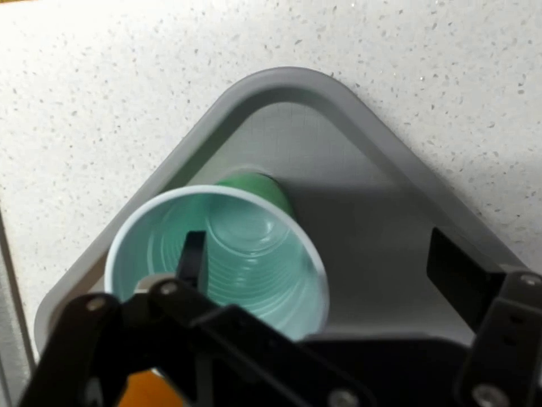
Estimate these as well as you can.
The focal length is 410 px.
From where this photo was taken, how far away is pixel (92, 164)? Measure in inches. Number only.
11.1
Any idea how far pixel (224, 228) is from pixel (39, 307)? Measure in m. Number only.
0.161
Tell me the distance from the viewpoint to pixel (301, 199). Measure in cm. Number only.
27.5
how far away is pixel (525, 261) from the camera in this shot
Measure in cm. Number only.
28.0
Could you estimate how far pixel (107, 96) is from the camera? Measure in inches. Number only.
10.5
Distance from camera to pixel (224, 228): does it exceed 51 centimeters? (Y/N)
N
